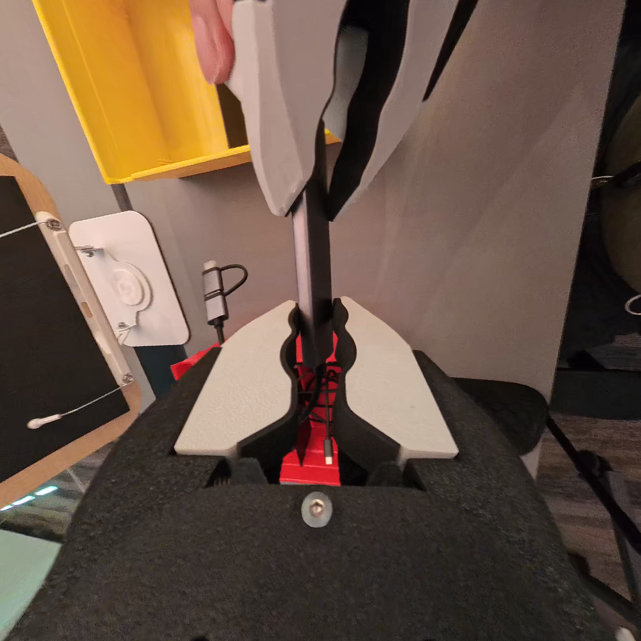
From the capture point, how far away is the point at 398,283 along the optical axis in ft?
1.195

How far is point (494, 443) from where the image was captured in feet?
0.214

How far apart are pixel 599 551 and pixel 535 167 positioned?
2.099 m

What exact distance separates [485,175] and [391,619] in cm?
37.2

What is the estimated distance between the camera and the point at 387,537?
4.6 centimetres

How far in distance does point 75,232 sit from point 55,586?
571 millimetres

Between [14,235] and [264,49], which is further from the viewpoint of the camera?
[14,235]

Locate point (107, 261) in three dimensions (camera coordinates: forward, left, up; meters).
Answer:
(0.447, 0.354, 0.098)

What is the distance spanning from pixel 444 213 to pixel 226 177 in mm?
284

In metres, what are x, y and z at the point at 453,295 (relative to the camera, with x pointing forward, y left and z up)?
(0.353, -0.175, 0.033)

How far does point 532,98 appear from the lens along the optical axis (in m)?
0.265

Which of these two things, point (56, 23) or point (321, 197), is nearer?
point (321, 197)

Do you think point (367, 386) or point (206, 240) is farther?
point (206, 240)

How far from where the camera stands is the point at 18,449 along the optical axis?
285mm

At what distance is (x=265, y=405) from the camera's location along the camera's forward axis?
0.073 metres

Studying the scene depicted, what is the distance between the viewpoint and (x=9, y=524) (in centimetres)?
322.4

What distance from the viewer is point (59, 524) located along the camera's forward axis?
2882 millimetres
